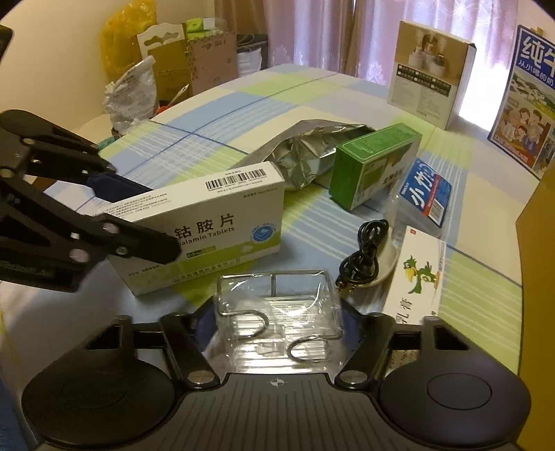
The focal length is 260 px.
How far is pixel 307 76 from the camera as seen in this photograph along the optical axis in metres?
0.524

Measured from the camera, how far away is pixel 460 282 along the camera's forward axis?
182 millimetres

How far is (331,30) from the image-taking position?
104.1cm

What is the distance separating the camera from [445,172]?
28.5cm

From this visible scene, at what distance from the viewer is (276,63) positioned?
4.475 feet

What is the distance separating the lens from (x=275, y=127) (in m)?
0.348

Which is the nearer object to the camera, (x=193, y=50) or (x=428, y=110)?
(x=428, y=110)

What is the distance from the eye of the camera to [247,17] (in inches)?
49.20

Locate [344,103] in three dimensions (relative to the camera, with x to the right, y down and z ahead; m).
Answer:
(0.125, -0.248, 0.415)

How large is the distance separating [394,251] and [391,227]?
0.030 metres

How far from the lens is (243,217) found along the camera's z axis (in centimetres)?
16.2

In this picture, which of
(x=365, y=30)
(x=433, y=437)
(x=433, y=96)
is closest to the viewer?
(x=433, y=437)

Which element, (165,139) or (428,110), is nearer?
(165,139)

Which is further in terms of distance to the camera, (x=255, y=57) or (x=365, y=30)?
(x=255, y=57)

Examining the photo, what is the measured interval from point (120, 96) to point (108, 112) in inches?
3.35

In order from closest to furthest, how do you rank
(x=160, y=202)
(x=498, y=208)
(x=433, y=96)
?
(x=160, y=202) < (x=498, y=208) < (x=433, y=96)

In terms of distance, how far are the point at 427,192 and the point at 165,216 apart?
208 mm

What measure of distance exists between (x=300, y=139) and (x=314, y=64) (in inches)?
55.30

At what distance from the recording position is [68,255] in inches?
2.91

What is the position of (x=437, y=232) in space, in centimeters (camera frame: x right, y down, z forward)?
(13.3, -0.7, 18.6)

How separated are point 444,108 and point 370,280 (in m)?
0.400

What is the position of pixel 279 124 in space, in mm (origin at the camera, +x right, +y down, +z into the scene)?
(5, -170, 354)

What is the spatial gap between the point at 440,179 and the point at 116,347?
0.280m
